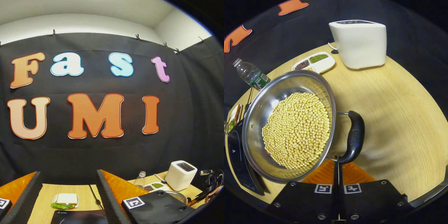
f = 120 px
* **more distant: the spot at pixel column 55, row 110 or the spot at pixel column 144, row 89:** spot at pixel column 144, row 89
* **more distant: the spot at pixel column 104, row 98 or the spot at pixel column 163, row 117:** spot at pixel column 163, row 117
* **more distant: the spot at pixel column 125, row 62 or the spot at pixel column 82, row 194:** spot at pixel column 125, row 62
* **camera range to the spot at pixel column 4, row 177 (centimeters):** 43.9
* **3D dist the spot at pixel column 125, row 62 to the spot at pixel column 55, row 110 (centimeters):** 59.9
* **the spot at pixel column 144, row 89 distance from the spot at pixel column 163, row 117 (centimeters):** 26.8
* **spatial distance the spot at pixel column 82, row 194 to the spot at pixel column 104, row 98 (centimeters):** 64.0
